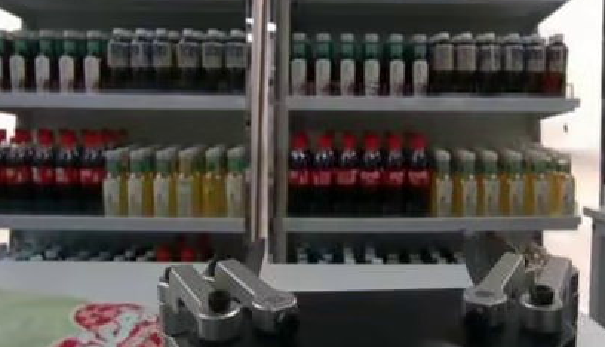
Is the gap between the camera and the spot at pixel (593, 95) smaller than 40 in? No.
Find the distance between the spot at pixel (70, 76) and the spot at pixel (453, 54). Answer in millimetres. 1135 mm.
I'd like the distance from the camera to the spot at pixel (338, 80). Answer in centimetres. 146.0 cm.
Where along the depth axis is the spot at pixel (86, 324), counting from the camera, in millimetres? 462 mm.
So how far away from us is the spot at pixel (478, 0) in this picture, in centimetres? 140.7 cm.
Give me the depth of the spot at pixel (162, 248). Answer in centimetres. 154.8 cm.
